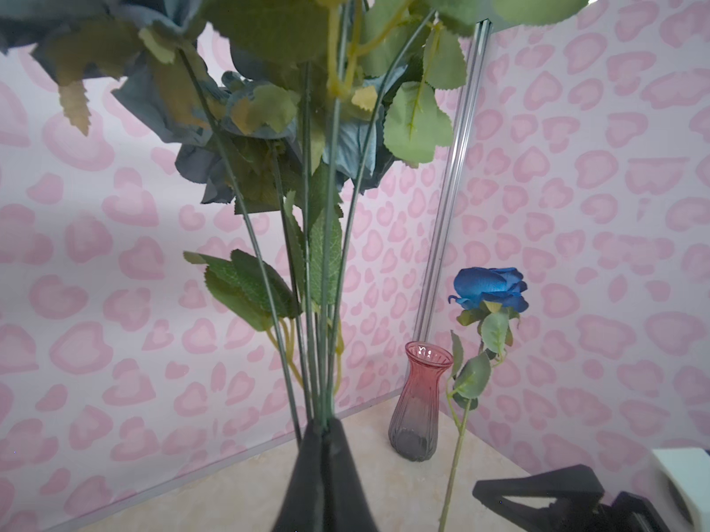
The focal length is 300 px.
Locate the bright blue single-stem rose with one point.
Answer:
(490,287)

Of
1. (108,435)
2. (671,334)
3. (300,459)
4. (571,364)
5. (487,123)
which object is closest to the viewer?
(300,459)

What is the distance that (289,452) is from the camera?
598 millimetres

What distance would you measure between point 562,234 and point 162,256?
0.797 m

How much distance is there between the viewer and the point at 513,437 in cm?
77.9

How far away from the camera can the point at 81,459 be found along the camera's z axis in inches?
15.75

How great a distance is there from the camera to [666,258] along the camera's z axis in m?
0.603

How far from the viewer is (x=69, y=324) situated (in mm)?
362

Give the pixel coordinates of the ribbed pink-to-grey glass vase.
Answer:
(417, 406)

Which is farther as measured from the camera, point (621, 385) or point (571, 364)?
point (571, 364)

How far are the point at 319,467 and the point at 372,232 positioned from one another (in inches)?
26.19

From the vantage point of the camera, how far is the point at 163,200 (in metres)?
0.414

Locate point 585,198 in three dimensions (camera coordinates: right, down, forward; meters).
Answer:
(0.474, -0.132, 0.680)

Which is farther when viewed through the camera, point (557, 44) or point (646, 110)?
point (557, 44)

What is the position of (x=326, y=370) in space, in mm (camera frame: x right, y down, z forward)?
(-9, 30, 91)

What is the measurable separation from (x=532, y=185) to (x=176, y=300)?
0.789 meters

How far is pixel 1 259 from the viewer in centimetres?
30.7

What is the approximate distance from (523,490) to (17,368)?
56.0 cm

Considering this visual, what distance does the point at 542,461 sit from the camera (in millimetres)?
736
